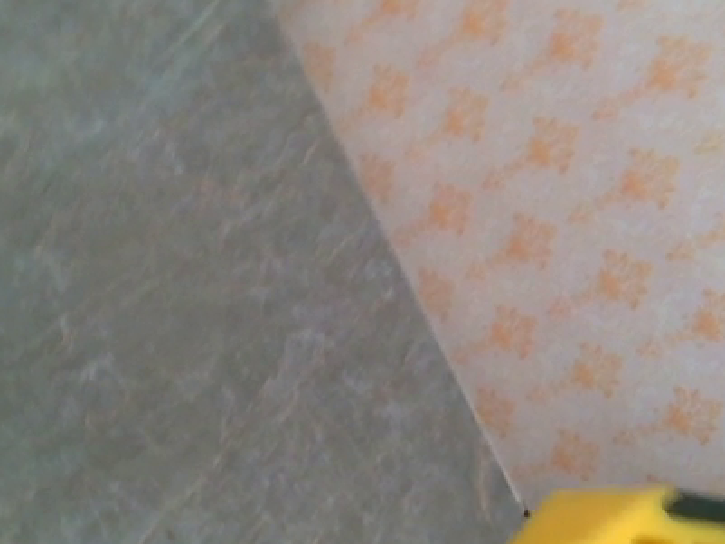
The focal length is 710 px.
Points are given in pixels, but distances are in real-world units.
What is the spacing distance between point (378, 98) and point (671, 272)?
1.141 ft

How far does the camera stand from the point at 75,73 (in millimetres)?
494

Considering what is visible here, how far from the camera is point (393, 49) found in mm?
760

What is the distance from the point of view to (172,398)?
428 mm

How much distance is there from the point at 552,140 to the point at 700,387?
0.267 meters

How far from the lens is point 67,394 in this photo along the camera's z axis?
37.9 cm

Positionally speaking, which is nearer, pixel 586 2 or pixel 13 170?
pixel 13 170

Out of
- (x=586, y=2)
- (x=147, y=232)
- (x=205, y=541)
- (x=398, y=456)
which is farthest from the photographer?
(x=586, y=2)

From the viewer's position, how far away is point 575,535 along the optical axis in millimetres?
139

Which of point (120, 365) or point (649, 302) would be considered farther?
point (649, 302)

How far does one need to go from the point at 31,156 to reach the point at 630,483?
0.593 metres

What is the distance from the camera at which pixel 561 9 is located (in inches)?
26.06

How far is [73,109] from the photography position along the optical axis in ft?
1.570

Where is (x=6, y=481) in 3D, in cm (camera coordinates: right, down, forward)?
(-17.2, 10.1, 33.5)

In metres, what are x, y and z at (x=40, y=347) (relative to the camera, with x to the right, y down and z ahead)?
(-0.173, 0.041, 0.381)

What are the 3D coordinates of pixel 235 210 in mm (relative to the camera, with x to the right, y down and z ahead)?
(-97, -46, 551)

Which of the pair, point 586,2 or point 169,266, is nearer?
point 169,266

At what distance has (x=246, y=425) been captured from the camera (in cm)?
46.1

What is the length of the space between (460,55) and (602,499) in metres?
0.630

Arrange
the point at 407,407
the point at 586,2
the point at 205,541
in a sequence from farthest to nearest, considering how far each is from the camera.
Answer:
the point at 586,2
the point at 407,407
the point at 205,541

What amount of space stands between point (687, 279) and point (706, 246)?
3.2cm

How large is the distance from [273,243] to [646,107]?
34.7 cm

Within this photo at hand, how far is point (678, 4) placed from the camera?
2.000 feet
